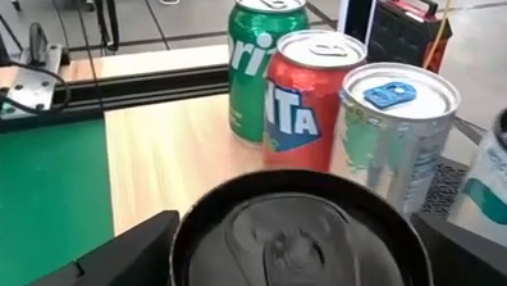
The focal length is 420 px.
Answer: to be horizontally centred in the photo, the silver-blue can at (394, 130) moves left.
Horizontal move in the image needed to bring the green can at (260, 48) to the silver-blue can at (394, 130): right.
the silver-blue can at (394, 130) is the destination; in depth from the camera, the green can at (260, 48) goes closer
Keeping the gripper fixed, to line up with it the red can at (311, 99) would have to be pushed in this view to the left.
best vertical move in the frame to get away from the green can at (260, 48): down
